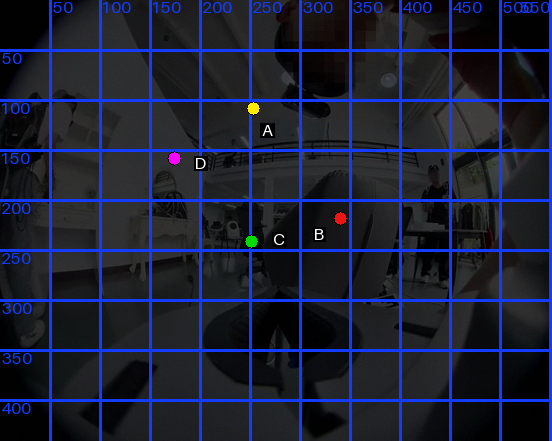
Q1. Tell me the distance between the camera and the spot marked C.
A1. 1.39 m

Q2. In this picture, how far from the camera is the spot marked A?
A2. 3.32 m

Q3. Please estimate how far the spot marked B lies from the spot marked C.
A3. 1.24 m

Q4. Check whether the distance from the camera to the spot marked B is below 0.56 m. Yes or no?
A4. Yes

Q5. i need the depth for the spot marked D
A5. 1.55 m

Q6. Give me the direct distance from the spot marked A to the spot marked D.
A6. 3.21 m

